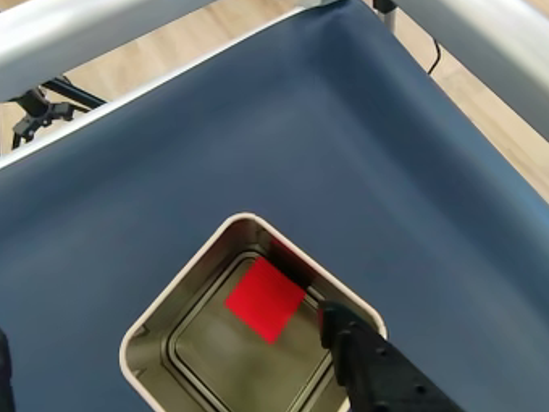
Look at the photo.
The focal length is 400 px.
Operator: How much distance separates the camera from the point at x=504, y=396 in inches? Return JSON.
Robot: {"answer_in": 8.3}
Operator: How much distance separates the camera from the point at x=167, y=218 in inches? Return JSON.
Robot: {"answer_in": 8.9}
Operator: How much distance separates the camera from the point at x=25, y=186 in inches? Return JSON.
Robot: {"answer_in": 9.0}
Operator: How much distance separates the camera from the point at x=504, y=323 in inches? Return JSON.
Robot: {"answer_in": 8.6}
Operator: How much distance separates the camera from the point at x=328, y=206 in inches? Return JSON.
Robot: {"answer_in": 9.0}
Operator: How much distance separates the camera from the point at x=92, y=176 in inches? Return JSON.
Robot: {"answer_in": 9.0}
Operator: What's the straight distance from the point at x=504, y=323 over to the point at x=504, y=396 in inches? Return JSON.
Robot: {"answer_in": 1.3}
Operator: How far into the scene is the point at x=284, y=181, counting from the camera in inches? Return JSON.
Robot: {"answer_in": 9.1}
